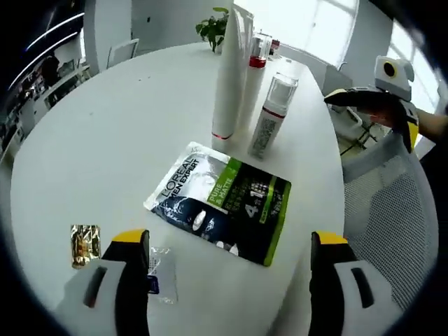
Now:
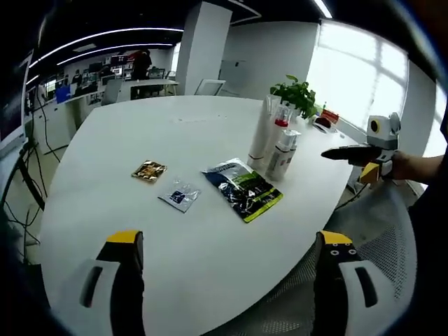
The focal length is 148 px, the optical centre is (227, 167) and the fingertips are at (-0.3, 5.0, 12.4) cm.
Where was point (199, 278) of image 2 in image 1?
out of view
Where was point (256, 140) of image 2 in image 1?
[225, 103]
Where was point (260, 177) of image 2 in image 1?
[244, 165]
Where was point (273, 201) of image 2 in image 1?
[284, 203]
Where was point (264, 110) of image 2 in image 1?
[235, 42]
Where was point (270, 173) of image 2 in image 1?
[259, 152]
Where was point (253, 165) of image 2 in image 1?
[224, 148]
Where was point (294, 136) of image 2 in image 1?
[293, 87]
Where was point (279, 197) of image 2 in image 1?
[287, 189]
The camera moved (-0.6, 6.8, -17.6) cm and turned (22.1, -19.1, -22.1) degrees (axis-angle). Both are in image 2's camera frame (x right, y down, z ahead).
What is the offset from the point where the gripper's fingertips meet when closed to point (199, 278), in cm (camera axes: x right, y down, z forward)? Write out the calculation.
Same point in image 1: out of view, so can't triangulate
Estimated depth ≈ 15.2 cm
Right of the camera ≈ -3.7 cm
Down from the camera ≈ 14.6 cm
Offset = (right, down, depth) - fingertips = (-3.7, 14.6, 15.2) - (-0.3, 5.0, 12.4) = (-3.4, 9.6, 2.8) cm
Between the fingers? no
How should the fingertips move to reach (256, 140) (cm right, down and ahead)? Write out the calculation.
Same point in image 1: (225, 103)
Lens distortion: small
Without the rotation = (225, 103) rotated by (-22.1, 19.1, 22.1) degrees = (287, 174)
Disparity in y = 174 - 140 = 34 px
Pixels from centre = 174 - 167 = 7 px
Depth = (focal length * move down - pixels from centre * move ahead) / disparity = (148 * 6.8 - 7 * (-17.6)) / 34 = (1006.4 - (-123.2)) / 34 = 1129.6 / 34 = 33.2 cm
Right of the camera ≈ 6.7 cm
Down from the camera ≈ -6.2 cm
Offset = (right, down, depth) - fingertips = (6.7, -6.2, 33.2) - (-0.3, 5.0, 12.4) = (7.0, -11.2, 20.8) cm
Between the fingers? no
